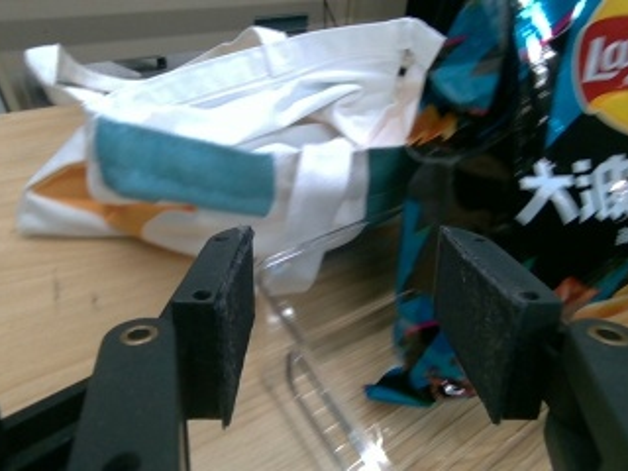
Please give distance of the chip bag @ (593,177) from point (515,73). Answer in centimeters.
The vector from the chip bag @ (593,177) to point (515,73) has a length of 4.7 centimeters.
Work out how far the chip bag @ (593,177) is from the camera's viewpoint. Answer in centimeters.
Seen from the camera, the chip bag @ (593,177) lies at a depth of 15.7 centimeters.
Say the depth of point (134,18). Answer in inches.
The distance between the lens and point (134,18) is 49.8 inches.
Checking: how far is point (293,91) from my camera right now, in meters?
The range from the camera to point (293,91) is 0.387 meters.
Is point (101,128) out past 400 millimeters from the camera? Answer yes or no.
no
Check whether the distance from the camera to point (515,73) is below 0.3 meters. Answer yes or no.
yes
